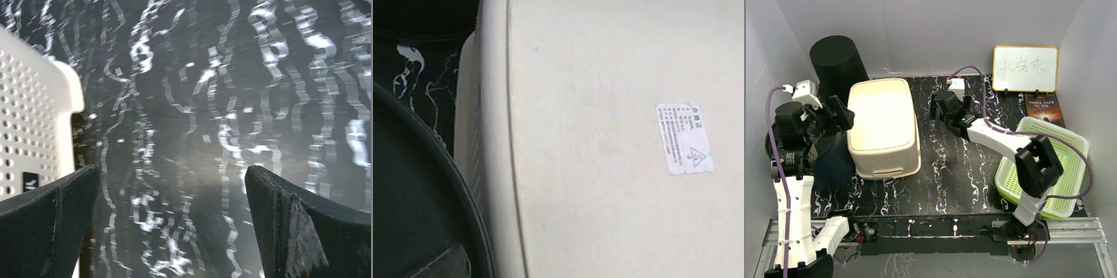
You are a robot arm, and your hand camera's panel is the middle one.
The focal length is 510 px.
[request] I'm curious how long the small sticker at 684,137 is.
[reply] Somewhere around 47mm.
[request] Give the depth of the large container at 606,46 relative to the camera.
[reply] Depth: 321mm.
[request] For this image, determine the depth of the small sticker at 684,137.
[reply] That's 319mm.
